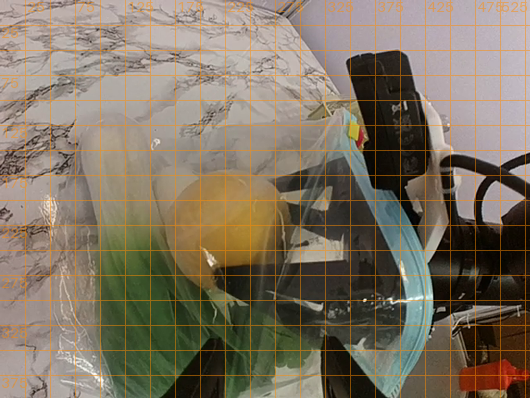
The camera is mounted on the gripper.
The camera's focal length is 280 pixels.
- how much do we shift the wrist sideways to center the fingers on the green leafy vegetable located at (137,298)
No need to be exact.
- 3 inches to the left
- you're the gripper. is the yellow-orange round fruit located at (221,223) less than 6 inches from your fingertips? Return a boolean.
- true
